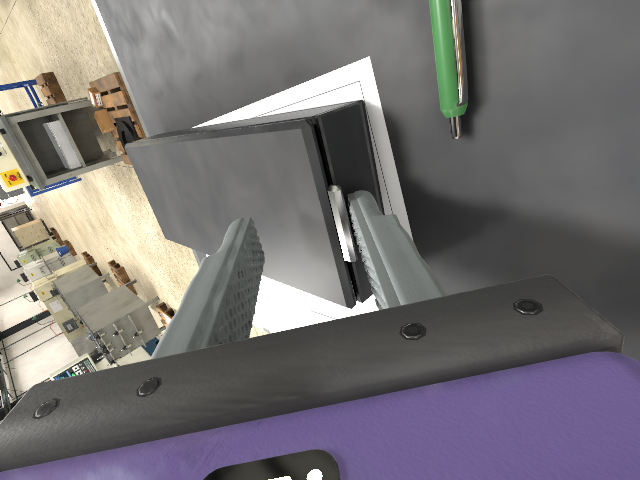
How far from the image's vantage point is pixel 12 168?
286.9 centimetres

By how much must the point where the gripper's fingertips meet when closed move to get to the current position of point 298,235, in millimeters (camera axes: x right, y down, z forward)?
(-4, 4, 14)

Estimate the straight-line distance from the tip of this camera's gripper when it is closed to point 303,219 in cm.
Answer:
0.5

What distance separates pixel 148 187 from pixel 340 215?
245 mm

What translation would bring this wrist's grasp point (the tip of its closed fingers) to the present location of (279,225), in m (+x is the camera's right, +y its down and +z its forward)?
(-0.015, -0.002, 0.023)

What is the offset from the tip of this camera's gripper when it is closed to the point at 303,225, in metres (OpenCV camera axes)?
(-0.001, -0.001, 0.006)

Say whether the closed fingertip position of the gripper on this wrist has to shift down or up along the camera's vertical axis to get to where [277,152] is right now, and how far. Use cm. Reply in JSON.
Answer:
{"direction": "up", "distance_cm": 3.6}

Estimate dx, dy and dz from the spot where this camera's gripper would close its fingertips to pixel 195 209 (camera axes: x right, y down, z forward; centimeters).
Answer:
(-8.8, -1.7, 10.1)

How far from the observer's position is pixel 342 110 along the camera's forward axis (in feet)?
0.560

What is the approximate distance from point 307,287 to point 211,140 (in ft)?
0.339

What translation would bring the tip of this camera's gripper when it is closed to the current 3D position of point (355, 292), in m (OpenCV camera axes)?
(0.027, 0.035, 0.021)

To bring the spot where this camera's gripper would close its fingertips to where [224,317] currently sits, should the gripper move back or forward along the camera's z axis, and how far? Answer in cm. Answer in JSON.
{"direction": "back", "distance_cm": 7.3}

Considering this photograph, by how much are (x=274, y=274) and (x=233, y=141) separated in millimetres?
86

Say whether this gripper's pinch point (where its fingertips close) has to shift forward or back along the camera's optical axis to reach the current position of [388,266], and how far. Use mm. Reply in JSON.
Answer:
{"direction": "back", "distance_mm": 76}

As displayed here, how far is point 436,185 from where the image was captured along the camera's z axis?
174 millimetres

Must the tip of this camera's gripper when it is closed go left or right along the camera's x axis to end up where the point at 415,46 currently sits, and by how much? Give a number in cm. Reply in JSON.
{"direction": "right", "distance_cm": 4.6}

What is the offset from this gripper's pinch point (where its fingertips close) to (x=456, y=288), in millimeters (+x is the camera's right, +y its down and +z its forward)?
(78, 31, 7)

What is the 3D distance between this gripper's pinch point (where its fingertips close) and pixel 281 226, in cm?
2.6

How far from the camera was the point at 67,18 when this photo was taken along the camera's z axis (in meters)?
2.986

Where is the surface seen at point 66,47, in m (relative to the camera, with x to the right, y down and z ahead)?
(-2.252, -1.710, 3.320)
